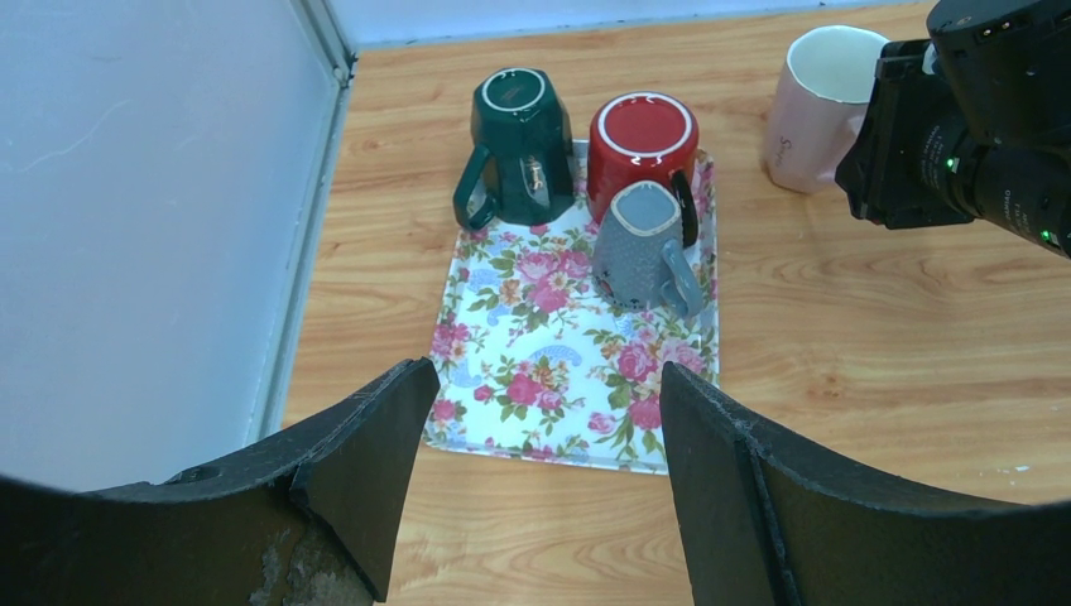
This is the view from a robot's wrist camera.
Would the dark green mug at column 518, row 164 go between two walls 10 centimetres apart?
Yes
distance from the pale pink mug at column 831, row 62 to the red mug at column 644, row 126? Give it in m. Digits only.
0.152
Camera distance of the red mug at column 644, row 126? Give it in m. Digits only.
0.410
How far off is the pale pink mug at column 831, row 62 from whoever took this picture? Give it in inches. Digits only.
16.2
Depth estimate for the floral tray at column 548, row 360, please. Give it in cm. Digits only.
41.9
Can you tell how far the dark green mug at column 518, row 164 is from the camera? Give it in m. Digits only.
0.425
